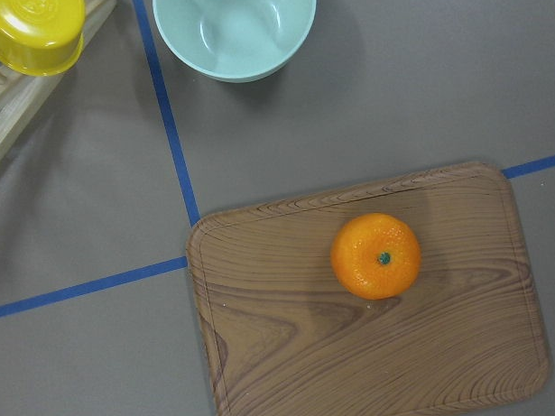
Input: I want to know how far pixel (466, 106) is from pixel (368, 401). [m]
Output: 0.284 m.
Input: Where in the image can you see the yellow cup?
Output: (36, 27)
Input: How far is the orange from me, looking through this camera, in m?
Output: 0.327 m.
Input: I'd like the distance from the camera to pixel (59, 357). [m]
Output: 0.384 m.
